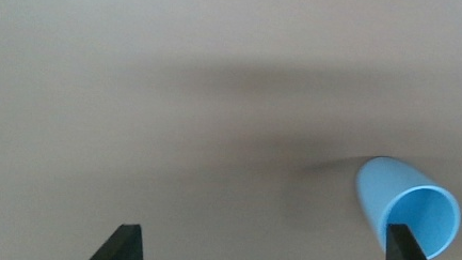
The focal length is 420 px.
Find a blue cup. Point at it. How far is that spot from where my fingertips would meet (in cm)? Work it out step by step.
Where the fingertips would meet: pixel (265, 233), depth ≈ 16.4 cm
Blue cup: pixel (408, 212), depth ≈ 41.5 cm
Forward = object depth - fingertip depth = 41.5 - 16.4 = 25.1 cm
Right of the fingertips ≈ 12.8 cm
Down from the fingertips ≈ 7.4 cm
Distance = sqrt(forward^2 + right^2 + down^2) = sqrt(25.1^2 + 12.8^2 + 7.4^2) = 29.1 cm
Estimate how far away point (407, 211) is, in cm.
41.7
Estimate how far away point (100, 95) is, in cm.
41.1
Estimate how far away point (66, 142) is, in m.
0.416
